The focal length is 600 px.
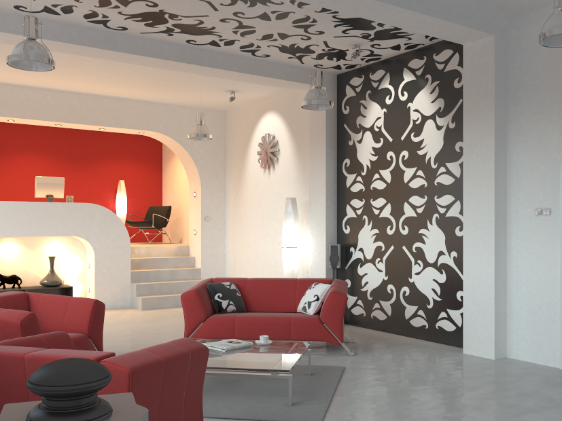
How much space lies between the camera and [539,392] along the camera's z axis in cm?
480

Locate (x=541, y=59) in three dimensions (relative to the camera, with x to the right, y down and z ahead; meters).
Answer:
(2.56, -1.48, 5.86)

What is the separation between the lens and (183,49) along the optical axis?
7.26m

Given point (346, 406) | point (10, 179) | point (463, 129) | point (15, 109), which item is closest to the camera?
point (346, 406)

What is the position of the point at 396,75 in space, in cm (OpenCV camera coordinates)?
(145, -169, 755)

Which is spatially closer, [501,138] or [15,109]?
[501,138]

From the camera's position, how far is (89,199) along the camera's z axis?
1286 centimetres

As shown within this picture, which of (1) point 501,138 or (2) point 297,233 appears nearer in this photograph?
(1) point 501,138

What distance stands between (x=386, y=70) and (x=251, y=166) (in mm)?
3510

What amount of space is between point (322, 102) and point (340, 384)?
10.2 feet

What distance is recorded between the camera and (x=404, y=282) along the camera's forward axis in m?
7.37

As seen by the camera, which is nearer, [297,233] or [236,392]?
[236,392]

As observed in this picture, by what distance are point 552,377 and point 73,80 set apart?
745cm

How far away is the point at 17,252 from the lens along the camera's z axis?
31.8 ft

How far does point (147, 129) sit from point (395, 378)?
6.77 metres

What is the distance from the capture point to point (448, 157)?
683cm

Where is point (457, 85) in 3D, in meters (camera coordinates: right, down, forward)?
(1.98, -1.41, 6.73)

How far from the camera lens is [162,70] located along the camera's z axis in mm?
8380

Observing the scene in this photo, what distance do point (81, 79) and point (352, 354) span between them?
18.7ft

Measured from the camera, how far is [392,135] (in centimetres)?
759

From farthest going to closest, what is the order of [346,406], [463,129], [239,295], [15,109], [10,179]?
1. [10,179]
2. [15,109]
3. [239,295]
4. [463,129]
5. [346,406]

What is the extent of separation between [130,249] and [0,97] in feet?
9.99

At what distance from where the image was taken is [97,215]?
9.95 m
